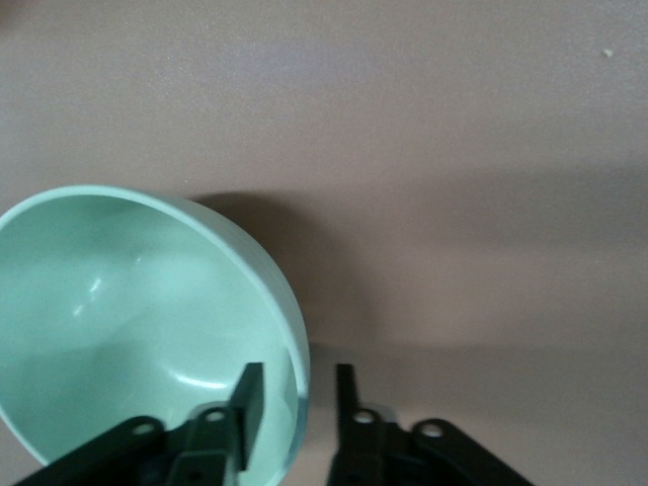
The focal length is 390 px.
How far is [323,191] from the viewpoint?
16.1 cm

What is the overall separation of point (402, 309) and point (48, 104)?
0.184 m

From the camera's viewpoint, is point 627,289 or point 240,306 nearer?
point 627,289

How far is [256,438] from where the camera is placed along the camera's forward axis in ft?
0.527

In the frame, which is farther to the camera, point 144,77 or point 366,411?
point 144,77

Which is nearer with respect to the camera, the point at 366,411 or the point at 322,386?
the point at 366,411

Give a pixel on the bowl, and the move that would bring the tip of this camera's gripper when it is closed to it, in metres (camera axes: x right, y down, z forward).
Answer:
(122, 324), offset (-0.090, -0.021, 0.027)

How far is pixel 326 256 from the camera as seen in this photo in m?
0.169

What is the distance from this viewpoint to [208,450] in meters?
0.097

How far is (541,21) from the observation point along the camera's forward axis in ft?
0.426

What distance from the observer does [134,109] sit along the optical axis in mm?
169

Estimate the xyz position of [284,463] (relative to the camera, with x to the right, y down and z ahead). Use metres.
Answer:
(-0.015, 0.076, 0.135)

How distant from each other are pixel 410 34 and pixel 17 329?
19.4 centimetres

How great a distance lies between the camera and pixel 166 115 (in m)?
0.166

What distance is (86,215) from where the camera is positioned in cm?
14.9

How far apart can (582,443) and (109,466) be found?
7.18 inches

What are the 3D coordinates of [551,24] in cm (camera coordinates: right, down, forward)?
(7.5, -7.3, 12.9)

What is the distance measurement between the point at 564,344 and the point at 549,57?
110 mm
